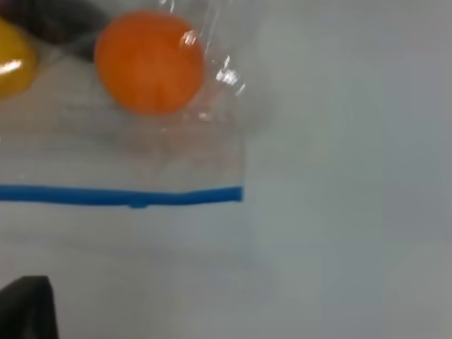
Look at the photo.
How should I move, left or right, to get my gripper in line with the orange near (149, 63)?

Left

What is the remaining forward travel for the fingers to reach the orange near (149, 63) in metres?

0.307 m

